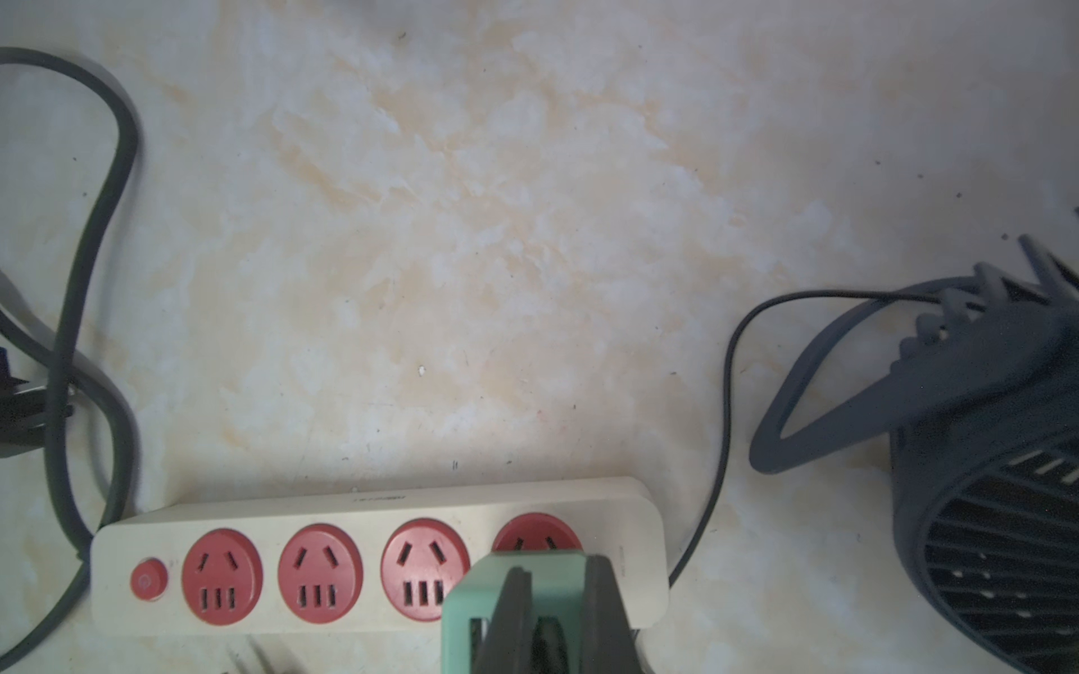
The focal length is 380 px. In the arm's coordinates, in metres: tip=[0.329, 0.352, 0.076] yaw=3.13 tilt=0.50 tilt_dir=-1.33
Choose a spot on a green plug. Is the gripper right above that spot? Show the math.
Green plug: at (467, 606)
Going straight down, the gripper lands at: (551, 517)
Offset right in the picture ≈ -0.015 m
Offset up in the picture ≈ -0.003 m
Picture right, in the arm's axes = (cos(yaw), sin(yaw)) = (cos(3.13), sin(3.13)) = (-1.000, 0.012)
Picture up, in the arm's axes = (-sin(yaw), cos(yaw)) = (-0.012, -1.000)
Move = offset right * picture right + offset up * picture up = -0.015 * (-1.000, 0.012) + (-0.003) * (-0.012, -1.000) = (0.015, 0.003) m
New position = tip + move = (0.329, 0.352) + (0.015, 0.003) = (0.344, 0.355) m
Distance to move = sqrt(0.015^2 + 0.003^2) = 0.015 m
Lined up (within 0.02 m)? 0.015 < 0.02, so yes
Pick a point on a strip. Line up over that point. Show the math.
Strip: at (373, 508)
Going straight down, the gripper lands at: (551, 517)
Offset right in the picture ≈ -0.069 m
Offset up in the picture ≈ -0.003 m
Picture right, in the arm's axes = (cos(yaw), sin(yaw)) = (cos(3.13), sin(3.13)) = (-1.000, 0.012)
Picture up, in the arm's axes = (-sin(yaw), cos(yaw)) = (-0.012, -1.000)
Move = offset right * picture right + offset up * picture up = -0.069 * (-1.000, 0.012) + (-0.003) * (-0.012, -1.000) = (0.069, 0.002) m
New position = tip + move = (0.329, 0.352) + (0.069, 0.002) = (0.398, 0.354) m
Distance to move = sqrt(0.069^2 + 0.002^2) = 0.069 m
Lined up before the move (within 0.02 m)? 0.069 >= 0.02, so no
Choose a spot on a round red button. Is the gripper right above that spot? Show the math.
Round red button: at (148, 579)
Going straight down, the gripper lands at: (551, 517)
Offset right in the picture ≈ -0.162 m
Offset up in the picture ≈ -0.032 m
Picture right, in the arm's axes = (cos(yaw), sin(yaw)) = (cos(3.13), sin(3.13)) = (-1.000, 0.012)
Picture up, in the arm's axes = (-sin(yaw), cos(yaw)) = (-0.012, -1.000)
Move = offset right * picture right + offset up * picture up = -0.162 * (-1.000, 0.012) + (-0.032) * (-0.012, -1.000) = (0.162, 0.030) m
New position = tip + move = (0.329, 0.352) + (0.162, 0.030) = (0.491, 0.382) m
Distance to move = sqrt(0.162^2 + 0.030^2) = 0.165 m
Lined up (within 0.02 m)? 0.165 >= 0.02, so no
